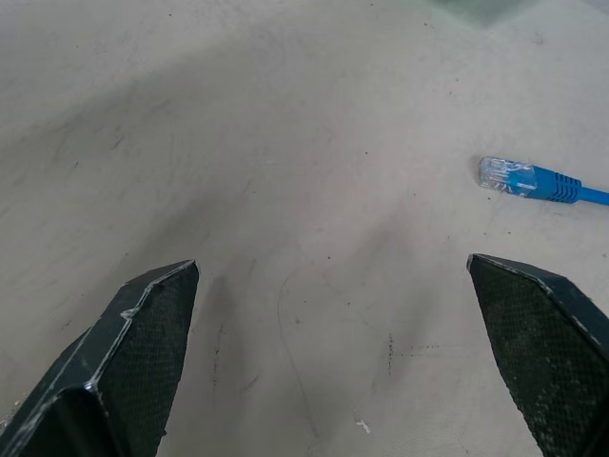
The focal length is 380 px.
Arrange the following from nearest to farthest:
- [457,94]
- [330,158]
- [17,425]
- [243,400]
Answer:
[17,425], [243,400], [330,158], [457,94]

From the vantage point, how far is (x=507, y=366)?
0.082m

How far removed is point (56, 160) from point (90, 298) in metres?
0.051

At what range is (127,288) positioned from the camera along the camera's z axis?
0.247ft

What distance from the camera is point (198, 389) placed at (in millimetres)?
100

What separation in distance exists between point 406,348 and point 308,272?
0.129 feet

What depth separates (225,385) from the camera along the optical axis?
10.2cm

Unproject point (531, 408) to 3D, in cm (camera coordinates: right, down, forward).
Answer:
(4.6, 3.6, 7.3)

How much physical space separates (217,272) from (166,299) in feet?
0.114

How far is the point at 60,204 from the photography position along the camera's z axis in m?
0.115

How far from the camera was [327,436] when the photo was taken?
0.103 metres

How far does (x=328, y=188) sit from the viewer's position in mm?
137

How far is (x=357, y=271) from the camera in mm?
125

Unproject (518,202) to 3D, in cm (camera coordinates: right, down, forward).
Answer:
(9.3, -1.1, 15.9)

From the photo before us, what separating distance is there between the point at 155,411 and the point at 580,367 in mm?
77

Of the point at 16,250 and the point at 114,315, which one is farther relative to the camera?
the point at 16,250

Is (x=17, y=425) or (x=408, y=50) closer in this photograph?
(x=17, y=425)

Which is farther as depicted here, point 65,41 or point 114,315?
point 65,41

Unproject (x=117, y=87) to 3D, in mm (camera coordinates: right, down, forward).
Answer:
(-69, -53, 140)

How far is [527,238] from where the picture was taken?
0.152 m

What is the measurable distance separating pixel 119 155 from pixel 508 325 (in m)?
0.125

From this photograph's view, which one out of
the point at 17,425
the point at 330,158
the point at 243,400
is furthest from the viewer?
the point at 330,158
